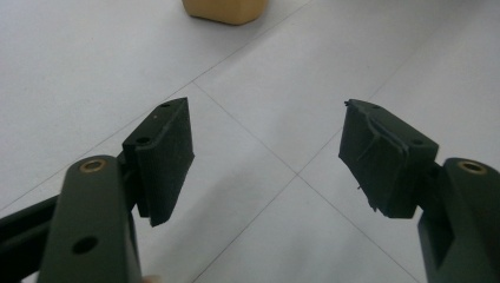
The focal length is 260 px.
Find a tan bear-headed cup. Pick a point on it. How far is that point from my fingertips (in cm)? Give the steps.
Where the fingertips would meet: pixel (261, 130), depth ≈ 10.8 cm
Tan bear-headed cup: pixel (234, 12), depth ≈ 18.4 cm
Ahead = object depth - fingertip depth = 18.4 - 10.8 = 7.6 cm
Right of the fingertips ≈ -1.6 cm
Down from the fingertips ≈ -8.8 cm
Straight-line distance = √(ahead² + right² + down²) = √(7.6² + (-1.6)² + (-8.8)²) = 11.7 cm
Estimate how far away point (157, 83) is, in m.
0.170
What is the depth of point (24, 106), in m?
0.158
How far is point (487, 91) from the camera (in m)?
0.176
